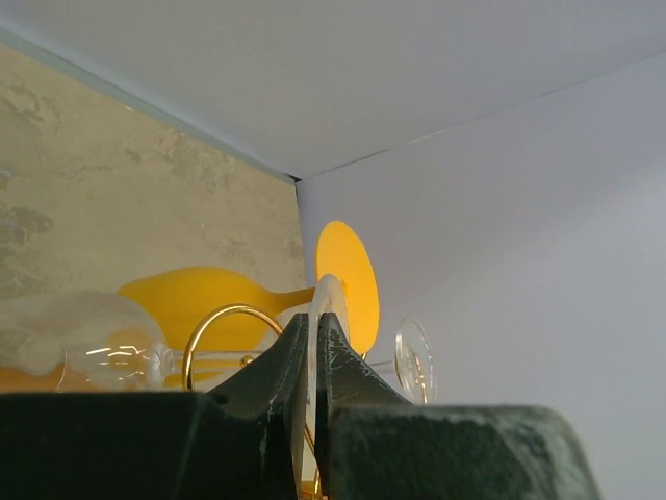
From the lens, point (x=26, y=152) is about 41.2 cm away.
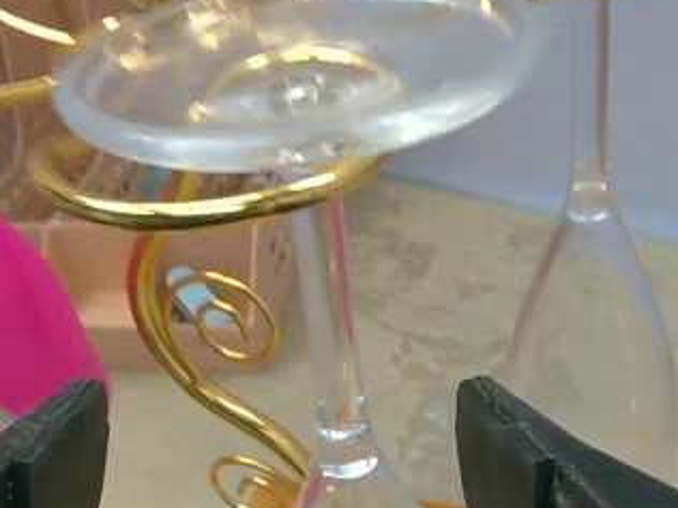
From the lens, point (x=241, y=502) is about 47.8 cm away.
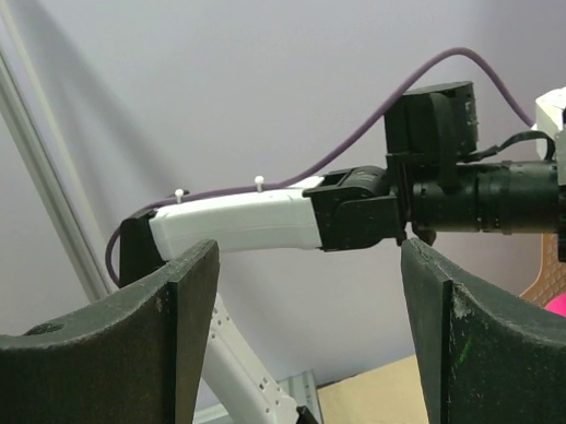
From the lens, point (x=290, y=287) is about 81.7 cm away.
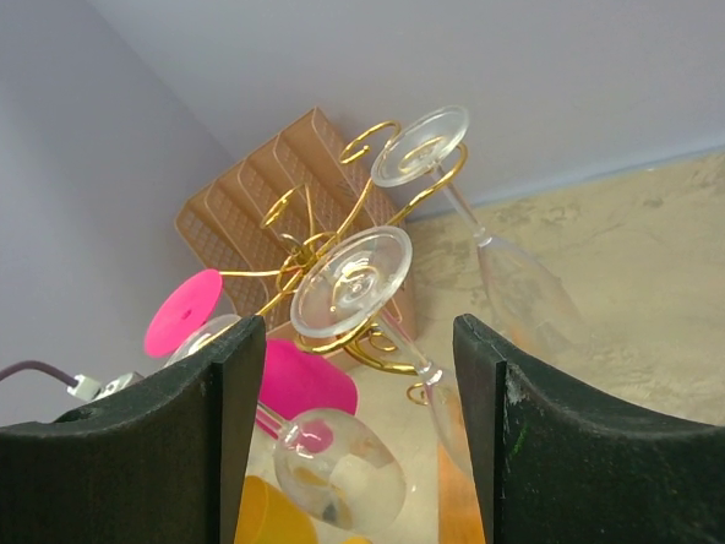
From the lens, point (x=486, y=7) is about 60.0 cm away.
